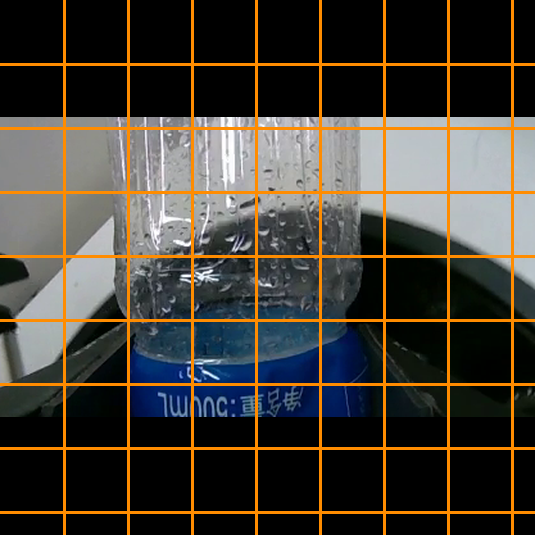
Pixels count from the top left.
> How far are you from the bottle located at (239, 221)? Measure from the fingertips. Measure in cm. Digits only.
5
